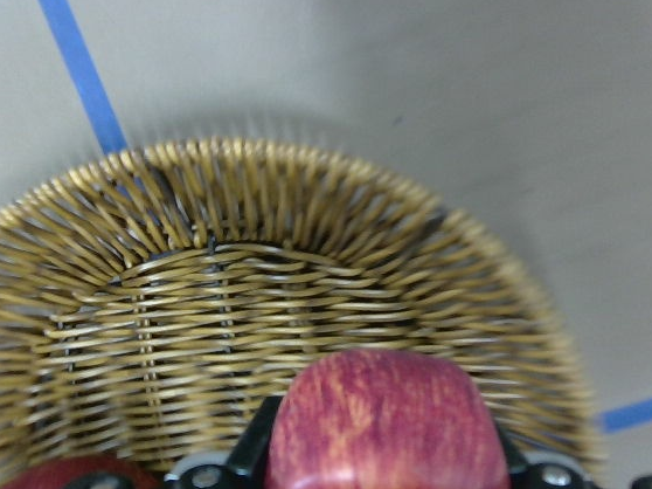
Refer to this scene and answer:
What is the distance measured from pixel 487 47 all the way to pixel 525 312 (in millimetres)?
101

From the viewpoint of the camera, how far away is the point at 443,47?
208 mm

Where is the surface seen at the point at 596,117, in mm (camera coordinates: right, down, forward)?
(105, -49, 212)

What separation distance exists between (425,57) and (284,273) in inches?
3.92

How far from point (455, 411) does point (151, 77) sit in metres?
0.17

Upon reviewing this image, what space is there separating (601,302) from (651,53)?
0.324 feet

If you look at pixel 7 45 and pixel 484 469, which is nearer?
pixel 484 469

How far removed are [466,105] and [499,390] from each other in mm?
112

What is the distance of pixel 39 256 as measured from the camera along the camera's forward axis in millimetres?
200

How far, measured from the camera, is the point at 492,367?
0.695 ft

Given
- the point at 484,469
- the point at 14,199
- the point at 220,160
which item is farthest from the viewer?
the point at 14,199

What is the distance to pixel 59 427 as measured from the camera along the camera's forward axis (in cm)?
23.0

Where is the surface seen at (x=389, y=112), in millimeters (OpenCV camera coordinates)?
(25, -51, 212)

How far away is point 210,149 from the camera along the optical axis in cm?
17.4

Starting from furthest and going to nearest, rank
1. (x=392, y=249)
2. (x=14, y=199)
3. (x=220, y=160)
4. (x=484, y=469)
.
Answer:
(x=14, y=199), (x=392, y=249), (x=220, y=160), (x=484, y=469)

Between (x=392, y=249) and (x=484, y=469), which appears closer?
(x=484, y=469)

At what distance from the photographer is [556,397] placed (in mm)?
197

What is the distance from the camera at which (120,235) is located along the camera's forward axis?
0.669 feet

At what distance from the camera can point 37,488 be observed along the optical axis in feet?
0.65

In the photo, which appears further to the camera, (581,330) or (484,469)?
(581,330)

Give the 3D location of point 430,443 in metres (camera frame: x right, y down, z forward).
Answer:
(0.020, 0.039, 0.106)

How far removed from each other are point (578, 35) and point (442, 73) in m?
0.05

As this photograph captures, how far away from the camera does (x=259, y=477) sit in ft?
0.36
